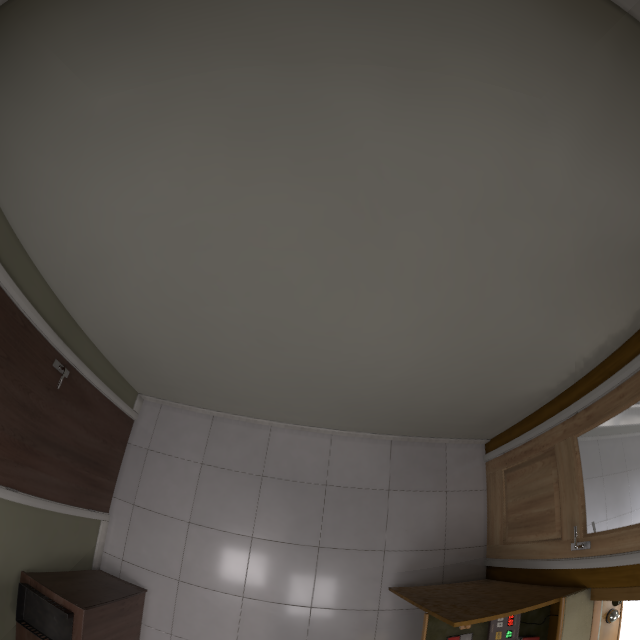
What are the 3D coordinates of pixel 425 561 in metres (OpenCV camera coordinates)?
(0.737, 1.687, 1.765)

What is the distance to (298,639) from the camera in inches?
55.27

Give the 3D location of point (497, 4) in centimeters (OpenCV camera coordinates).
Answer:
(33.2, -59.0, 33.8)

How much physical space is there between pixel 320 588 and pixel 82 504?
164.7 cm

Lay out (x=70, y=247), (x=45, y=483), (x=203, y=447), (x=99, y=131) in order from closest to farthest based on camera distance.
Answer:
(x=99, y=131) < (x=70, y=247) < (x=45, y=483) < (x=203, y=447)

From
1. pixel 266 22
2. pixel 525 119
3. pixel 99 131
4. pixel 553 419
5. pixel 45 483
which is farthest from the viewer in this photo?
pixel 553 419

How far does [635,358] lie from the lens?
3.177 feet

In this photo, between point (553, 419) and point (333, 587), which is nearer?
point (553, 419)

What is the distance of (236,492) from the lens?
2.01 metres

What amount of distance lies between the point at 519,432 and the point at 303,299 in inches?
71.40

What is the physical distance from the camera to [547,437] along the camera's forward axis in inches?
60.67

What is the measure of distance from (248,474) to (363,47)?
2.36 meters

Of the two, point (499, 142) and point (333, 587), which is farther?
point (333, 587)

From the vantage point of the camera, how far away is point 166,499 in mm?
1910

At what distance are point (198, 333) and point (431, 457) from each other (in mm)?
1903

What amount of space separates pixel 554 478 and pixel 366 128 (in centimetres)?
196.6

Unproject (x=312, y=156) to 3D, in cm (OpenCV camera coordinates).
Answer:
(-1.7, -37.9, 69.3)

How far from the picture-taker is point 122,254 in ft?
3.35

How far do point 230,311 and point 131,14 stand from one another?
3.418ft

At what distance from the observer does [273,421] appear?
2.25 metres

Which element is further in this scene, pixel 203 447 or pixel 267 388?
pixel 203 447

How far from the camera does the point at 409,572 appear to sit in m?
1.72

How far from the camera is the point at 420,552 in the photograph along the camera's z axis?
5.929 feet
